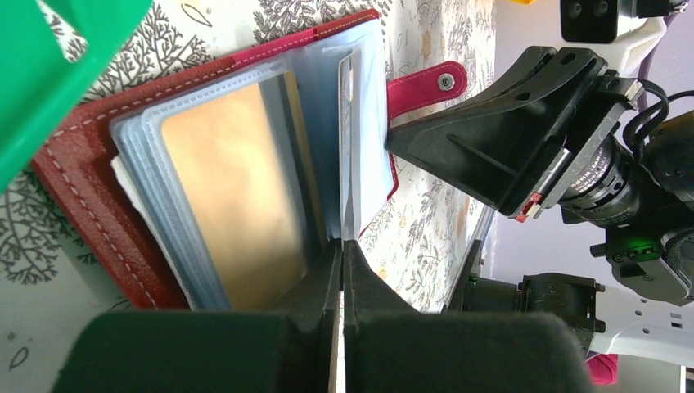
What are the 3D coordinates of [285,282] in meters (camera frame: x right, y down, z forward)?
(-0.023, 0.029, 0.125)

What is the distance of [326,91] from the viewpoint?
143 mm

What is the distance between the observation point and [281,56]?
12.0cm

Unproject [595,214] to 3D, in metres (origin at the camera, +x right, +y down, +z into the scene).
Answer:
(0.179, 0.011, 0.253)

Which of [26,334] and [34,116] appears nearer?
[34,116]

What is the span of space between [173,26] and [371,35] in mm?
95

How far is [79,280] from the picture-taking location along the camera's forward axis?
0.255 ft

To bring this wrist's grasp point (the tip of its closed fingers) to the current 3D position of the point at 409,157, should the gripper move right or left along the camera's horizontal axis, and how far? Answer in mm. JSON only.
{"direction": "right", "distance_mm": 37}

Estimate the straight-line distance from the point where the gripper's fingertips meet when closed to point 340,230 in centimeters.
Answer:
0.6

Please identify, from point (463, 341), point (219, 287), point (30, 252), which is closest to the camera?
point (463, 341)

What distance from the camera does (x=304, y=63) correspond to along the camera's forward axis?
0.13 meters

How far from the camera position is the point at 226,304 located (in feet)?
0.33

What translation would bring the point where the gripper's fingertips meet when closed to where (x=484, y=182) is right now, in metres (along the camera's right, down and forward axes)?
(0.085, -0.030, 0.066)

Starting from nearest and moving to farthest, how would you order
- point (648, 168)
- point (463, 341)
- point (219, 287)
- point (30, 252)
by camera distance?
point (463, 341)
point (30, 252)
point (219, 287)
point (648, 168)

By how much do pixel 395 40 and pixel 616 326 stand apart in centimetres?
37.0

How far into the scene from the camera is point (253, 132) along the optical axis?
0.11 metres

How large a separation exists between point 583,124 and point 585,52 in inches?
1.59

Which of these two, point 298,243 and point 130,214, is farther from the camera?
point 298,243

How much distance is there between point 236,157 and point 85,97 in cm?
3.8

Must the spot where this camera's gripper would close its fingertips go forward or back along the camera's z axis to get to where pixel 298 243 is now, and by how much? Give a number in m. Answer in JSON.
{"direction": "back", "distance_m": 0.019}

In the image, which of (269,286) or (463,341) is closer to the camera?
(463,341)

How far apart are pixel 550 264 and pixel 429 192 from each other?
56.8 cm

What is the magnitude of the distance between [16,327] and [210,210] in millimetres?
45

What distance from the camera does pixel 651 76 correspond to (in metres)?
0.51

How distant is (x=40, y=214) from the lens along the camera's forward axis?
0.231ft

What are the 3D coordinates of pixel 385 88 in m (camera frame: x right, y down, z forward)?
(0.019, -0.057, 0.180)

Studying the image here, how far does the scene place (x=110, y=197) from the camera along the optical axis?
77 mm
